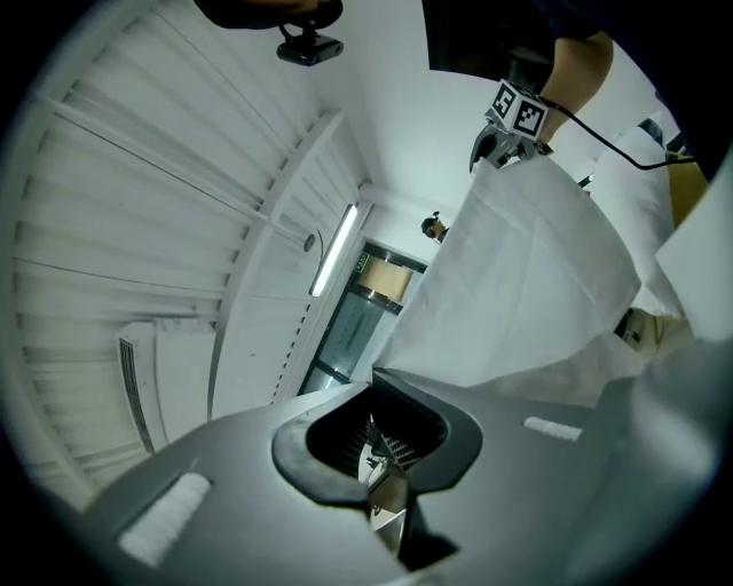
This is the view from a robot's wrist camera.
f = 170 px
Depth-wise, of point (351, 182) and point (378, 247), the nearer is point (351, 182).
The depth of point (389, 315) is 2.9 m.
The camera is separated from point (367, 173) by 2.4 m.
